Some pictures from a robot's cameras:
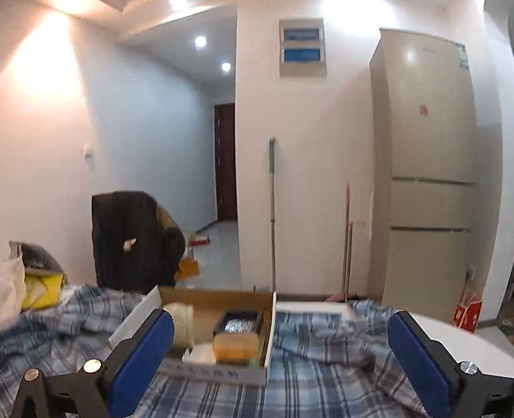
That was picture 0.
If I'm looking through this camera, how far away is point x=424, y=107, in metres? 0.995
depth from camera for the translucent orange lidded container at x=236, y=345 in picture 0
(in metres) 0.293
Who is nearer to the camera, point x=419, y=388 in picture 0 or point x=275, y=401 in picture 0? point x=419, y=388 in picture 0
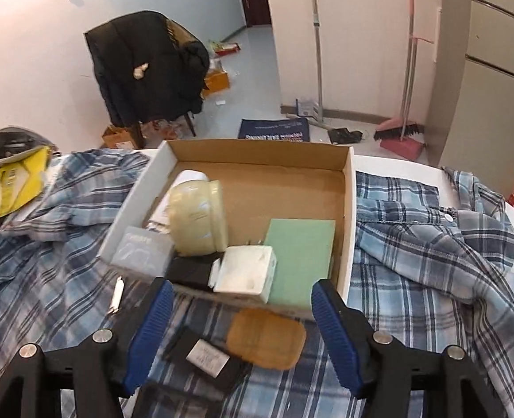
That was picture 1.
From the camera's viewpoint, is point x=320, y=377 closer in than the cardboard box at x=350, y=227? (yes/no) Yes.
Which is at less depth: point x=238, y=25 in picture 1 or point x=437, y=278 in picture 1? point x=437, y=278 in picture 1
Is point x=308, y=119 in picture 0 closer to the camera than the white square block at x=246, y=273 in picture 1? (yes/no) No.
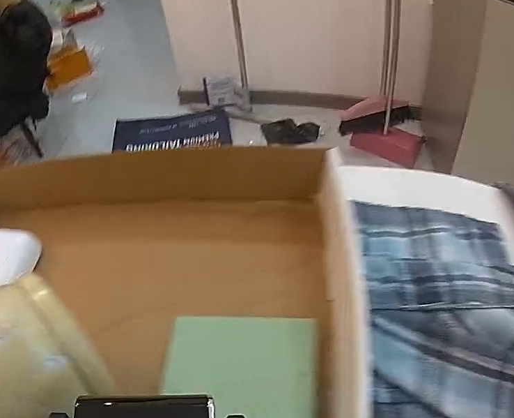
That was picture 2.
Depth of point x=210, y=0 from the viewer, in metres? 1.388
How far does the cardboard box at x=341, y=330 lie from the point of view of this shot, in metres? 0.180
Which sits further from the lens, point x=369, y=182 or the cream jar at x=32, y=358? point x=369, y=182
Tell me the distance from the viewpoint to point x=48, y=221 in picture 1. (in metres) 0.289
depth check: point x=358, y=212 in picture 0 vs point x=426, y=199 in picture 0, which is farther point x=358, y=212 in picture 0
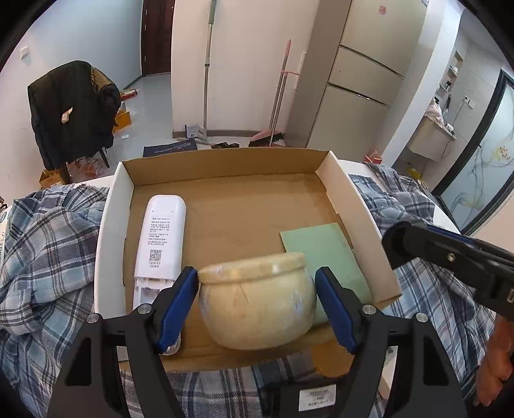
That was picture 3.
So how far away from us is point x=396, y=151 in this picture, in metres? 1.356
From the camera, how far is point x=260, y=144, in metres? 1.427
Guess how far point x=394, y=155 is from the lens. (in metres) 1.411
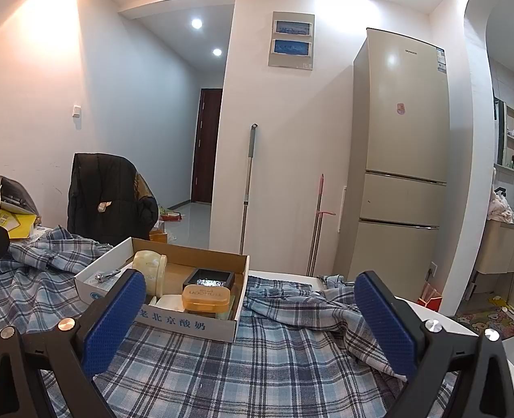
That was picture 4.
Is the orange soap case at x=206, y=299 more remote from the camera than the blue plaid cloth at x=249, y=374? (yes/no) Yes.
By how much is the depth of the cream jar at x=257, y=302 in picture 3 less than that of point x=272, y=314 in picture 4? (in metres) 0.263
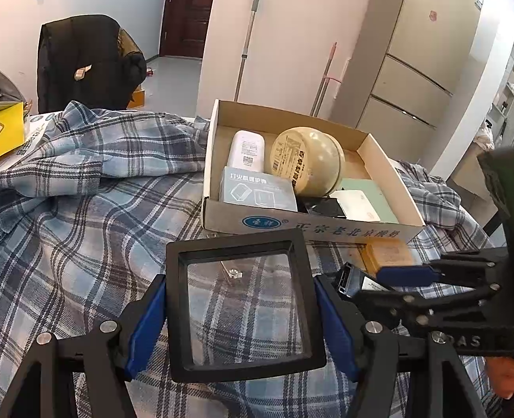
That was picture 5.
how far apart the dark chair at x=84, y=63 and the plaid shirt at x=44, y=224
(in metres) 1.243
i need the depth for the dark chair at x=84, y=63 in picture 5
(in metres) 0.832
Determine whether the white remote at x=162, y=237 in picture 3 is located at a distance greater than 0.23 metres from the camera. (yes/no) No.
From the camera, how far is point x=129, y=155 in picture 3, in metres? 1.283
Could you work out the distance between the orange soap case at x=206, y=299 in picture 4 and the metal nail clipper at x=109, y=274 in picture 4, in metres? 0.159
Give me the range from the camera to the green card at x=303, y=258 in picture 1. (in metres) 0.250
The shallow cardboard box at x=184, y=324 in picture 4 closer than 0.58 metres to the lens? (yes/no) Yes.
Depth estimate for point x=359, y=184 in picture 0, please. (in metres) 1.594
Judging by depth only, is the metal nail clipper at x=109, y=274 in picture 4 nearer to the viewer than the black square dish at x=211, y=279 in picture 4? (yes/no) Yes.
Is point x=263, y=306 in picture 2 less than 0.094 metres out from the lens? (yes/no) No.
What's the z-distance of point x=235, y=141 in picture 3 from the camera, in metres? 1.517
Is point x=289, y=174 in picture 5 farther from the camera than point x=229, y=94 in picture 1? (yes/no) No.
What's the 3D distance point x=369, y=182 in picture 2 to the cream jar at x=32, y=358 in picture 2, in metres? 0.234
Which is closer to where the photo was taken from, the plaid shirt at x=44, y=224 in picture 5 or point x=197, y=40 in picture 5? plaid shirt at x=44, y=224 in picture 5
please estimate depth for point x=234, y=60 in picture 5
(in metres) 1.352
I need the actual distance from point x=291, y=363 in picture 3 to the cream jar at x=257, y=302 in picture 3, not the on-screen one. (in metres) 0.096
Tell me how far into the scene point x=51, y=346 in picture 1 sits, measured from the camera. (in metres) 0.210
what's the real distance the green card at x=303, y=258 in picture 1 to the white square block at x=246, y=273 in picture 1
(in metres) 0.057
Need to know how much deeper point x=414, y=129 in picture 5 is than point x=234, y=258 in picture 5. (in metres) 1.034
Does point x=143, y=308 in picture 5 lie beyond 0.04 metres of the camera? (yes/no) Yes.
